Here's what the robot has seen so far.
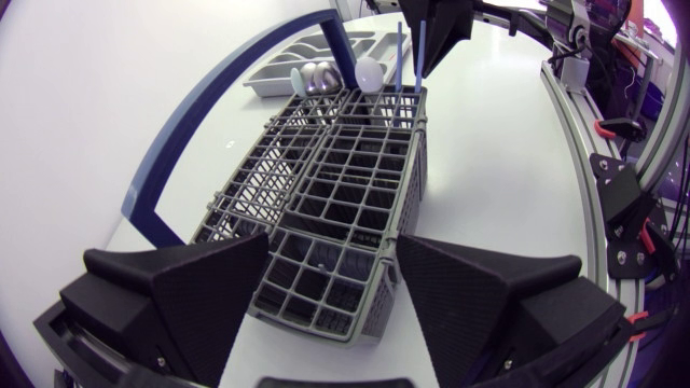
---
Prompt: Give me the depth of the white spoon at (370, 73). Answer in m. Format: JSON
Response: {"value_m": 0.210}

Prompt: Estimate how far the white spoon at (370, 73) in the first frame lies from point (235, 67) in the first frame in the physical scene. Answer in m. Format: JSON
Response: {"value_m": 0.142}

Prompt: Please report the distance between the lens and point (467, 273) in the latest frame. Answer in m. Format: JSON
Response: {"value_m": 0.050}

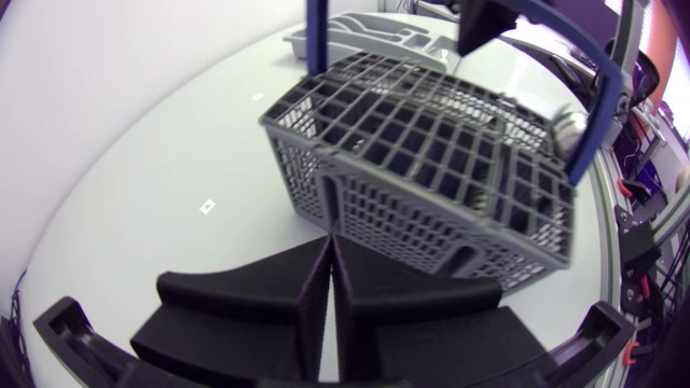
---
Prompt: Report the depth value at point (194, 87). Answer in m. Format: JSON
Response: {"value_m": 0.474}

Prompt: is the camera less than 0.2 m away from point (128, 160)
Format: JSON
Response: {"value": false}

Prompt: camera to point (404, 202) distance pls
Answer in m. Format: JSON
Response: {"value_m": 0.130}

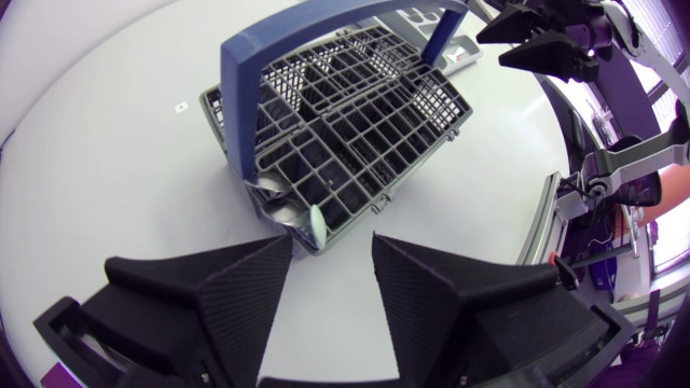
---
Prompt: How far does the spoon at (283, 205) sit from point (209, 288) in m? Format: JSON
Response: {"value_m": 0.101}

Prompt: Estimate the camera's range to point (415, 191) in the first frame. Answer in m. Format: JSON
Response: {"value_m": 0.198}

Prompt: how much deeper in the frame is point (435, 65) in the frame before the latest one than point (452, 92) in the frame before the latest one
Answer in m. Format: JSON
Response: {"value_m": 0.238}

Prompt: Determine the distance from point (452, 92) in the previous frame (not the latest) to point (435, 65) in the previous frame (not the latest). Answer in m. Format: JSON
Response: {"value_m": 0.297}

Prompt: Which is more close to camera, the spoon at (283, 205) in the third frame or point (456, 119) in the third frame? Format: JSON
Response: {"value": "spoon at (283, 205) in the third frame"}

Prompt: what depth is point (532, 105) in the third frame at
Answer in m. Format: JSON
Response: {"value_m": 0.510}

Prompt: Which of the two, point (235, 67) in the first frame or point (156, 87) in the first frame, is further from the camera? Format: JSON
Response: {"value": "point (156, 87) in the first frame"}

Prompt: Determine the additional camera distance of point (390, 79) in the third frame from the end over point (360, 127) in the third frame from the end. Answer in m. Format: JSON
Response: {"value_m": 0.229}

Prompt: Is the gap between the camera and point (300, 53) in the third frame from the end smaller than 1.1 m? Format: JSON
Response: {"value": true}

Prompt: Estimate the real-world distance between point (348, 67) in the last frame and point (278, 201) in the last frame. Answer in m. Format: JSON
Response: {"value_m": 0.135}

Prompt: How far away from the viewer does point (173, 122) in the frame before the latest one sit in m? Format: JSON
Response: {"value_m": 0.389}

